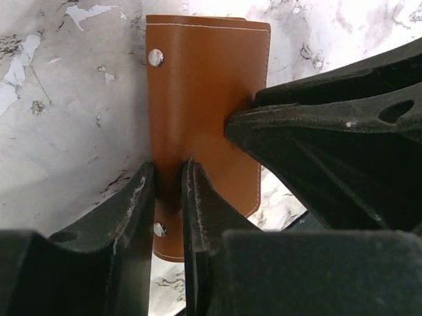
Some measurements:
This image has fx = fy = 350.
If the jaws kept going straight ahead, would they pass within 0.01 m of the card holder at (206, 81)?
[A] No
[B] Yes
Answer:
A
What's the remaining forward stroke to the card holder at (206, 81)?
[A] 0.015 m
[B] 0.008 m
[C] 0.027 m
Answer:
C
